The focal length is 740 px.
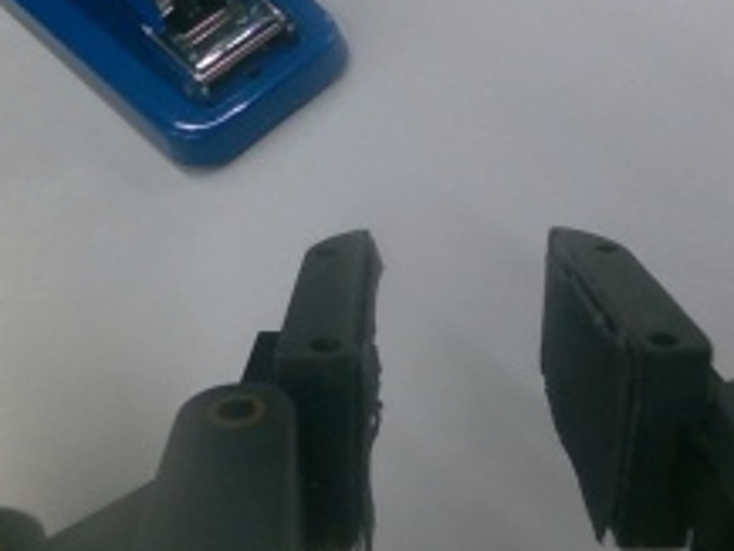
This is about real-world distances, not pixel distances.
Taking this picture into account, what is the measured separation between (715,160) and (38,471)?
14.9 cm

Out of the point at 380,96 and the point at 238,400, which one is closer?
the point at 238,400

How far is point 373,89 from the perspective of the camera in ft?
0.553

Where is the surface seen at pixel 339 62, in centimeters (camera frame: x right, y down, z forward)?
(-0.6, -4.9, 16.8)

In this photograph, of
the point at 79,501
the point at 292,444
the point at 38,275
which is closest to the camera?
the point at 292,444

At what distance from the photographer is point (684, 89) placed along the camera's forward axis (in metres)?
0.158

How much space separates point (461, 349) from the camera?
0.464 feet

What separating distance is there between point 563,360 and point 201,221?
9.4 cm

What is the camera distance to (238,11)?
0.159 m

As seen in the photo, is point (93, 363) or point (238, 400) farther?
point (93, 363)

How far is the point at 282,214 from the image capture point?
0.158m

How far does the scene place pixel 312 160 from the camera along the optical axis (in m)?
0.163

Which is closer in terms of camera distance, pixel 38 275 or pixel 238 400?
pixel 238 400

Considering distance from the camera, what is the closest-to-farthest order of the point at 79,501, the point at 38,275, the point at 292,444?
1. the point at 292,444
2. the point at 79,501
3. the point at 38,275

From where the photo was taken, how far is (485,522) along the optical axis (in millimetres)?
129

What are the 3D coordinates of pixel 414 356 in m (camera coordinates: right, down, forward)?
(0.009, 0.015, 0.142)

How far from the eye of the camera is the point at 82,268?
0.159m

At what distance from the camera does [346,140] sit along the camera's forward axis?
0.538 feet

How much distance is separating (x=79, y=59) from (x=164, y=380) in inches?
3.18

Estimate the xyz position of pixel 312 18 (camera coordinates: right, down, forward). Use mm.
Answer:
(-12, -59, 167)

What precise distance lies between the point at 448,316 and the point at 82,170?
9.1 centimetres

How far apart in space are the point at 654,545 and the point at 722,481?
16mm

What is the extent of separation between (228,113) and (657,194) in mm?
92
